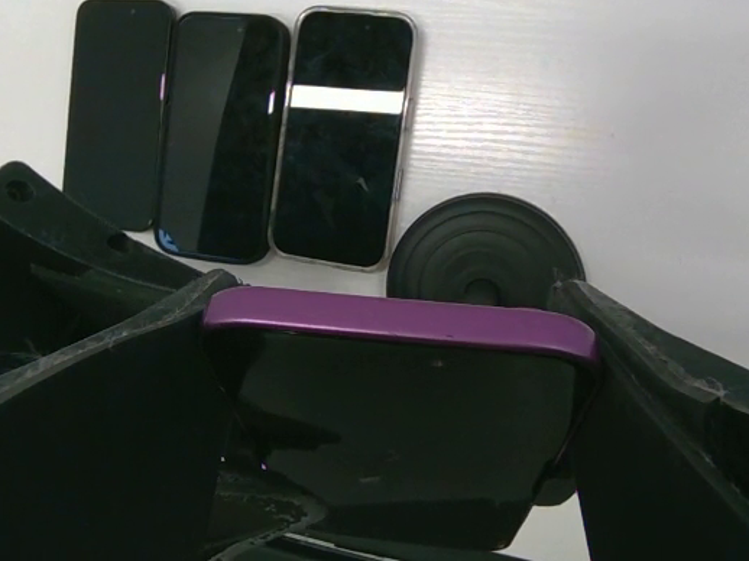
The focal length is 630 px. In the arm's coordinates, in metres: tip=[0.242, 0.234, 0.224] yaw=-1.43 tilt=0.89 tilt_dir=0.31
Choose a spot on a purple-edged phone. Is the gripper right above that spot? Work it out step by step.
Purple-edged phone: pixel (411, 401)
Going straight down, the gripper lands at: (398, 287)
Gap right in the picture ≈ 0.010 m
Gap up in the picture ≈ -0.016 m
Picture right, in the arm's axes = (cos(yaw), sin(yaw)) = (cos(-1.43), sin(-1.43)) = (0.140, -0.990)
Picture up, in the arm's axes = (-sin(yaw), cos(yaw)) = (0.990, 0.140)
Move = gap right * picture right + gap up * picture up = 0.010 * (0.140, -0.990) + (-0.016) * (0.990, 0.140) = (-0.014, -0.012) m
Goal = tip + move = (0.242, 0.234) + (-0.014, -0.012) = (0.228, 0.222) m
Length of the move = sqrt((-0.014)^2 + (-0.012)^2) = 0.018 m
Lined up (within 0.02 m)? 0.018 < 0.02, so yes
